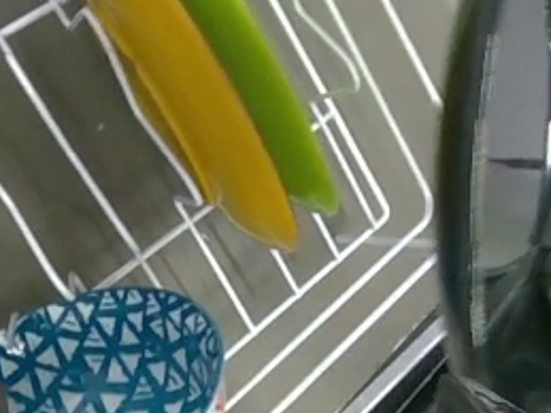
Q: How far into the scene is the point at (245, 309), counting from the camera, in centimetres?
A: 41.5 cm or so.
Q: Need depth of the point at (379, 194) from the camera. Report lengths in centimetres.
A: It's 47.1 cm away.
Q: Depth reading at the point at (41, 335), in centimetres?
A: Its depth is about 32.5 cm.
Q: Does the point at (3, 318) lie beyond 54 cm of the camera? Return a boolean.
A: false
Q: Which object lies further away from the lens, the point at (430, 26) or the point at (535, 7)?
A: The point at (430, 26) sits farther back.
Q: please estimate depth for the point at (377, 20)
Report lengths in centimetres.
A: Somewhere near 48.4 cm.
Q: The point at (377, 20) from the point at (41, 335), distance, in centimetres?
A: roughly 26.8 cm
